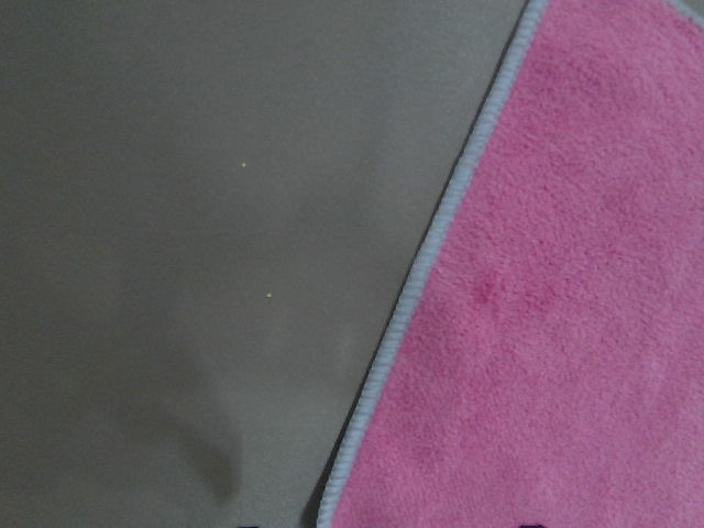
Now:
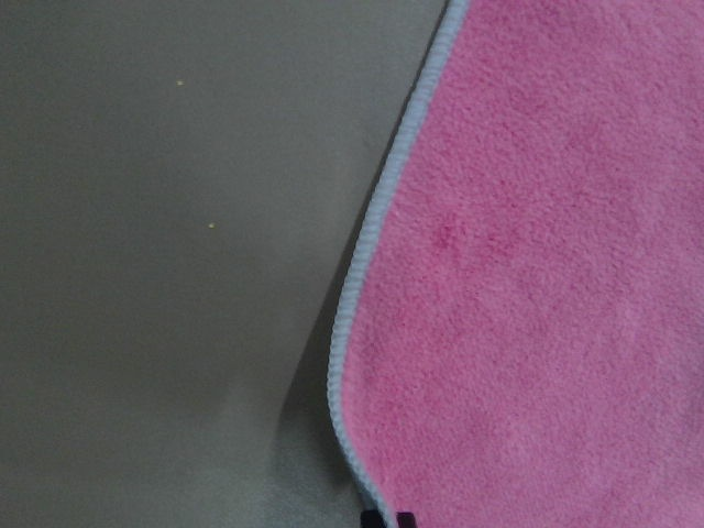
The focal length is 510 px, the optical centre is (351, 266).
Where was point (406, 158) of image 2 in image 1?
[451, 219]
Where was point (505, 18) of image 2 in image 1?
[550, 88]
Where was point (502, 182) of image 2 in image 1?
[540, 241]
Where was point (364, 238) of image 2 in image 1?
[407, 292]
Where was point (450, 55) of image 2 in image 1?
[497, 123]
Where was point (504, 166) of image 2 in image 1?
[543, 227]
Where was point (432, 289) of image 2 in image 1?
[472, 342]
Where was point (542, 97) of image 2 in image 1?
[581, 162]
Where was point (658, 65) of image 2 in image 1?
[691, 131]
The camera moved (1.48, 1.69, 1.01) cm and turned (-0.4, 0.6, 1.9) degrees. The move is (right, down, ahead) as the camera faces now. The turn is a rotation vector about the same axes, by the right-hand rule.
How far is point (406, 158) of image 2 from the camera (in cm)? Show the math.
Same point in image 1: (451, 219)
Lens distortion: small
Corrected for the turn = (451, 219) rotated by (0.4, -0.6, -1.9) degrees = (444, 212)
Disparity in y = 212 − 158 = 54 px
Pixels from centre = 212 − 266 = -54 px
Depth = (focal length × move down − pixels from centre × move ahead) ÷ disparity = (510 × 1.69 − (-54) × 1.01) ÷ 54 = (861.9 − (-54.54)) ÷ 54 = 916.44 ÷ 54 = 17.0 cm
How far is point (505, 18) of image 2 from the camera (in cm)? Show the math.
Same point in image 1: (550, 88)
Lens distortion: small
Corrected for the turn = (550, 88) rotated by (0.4, -0.6, -1.9) degrees = (538, 78)
Disparity in y = 78 − 18 = 60 px
Pixels from centre = 78 − 266 = -188 px
Depth = (focal length × move down − pixels from centre × move ahead) ÷ disparity = (510 × 1.69 − (-188) × 1.01) ÷ 60 = (861.9 − (-189.88)) ÷ 60 = 1051.78 ÷ 60 = 17.5 cm
